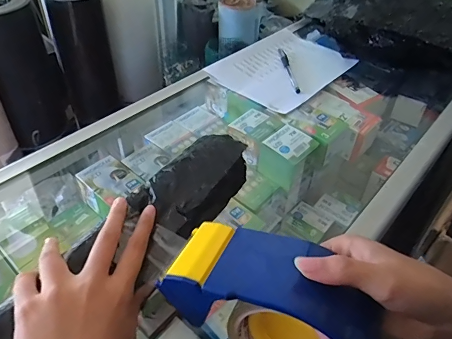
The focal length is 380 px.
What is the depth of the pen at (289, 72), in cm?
68.3
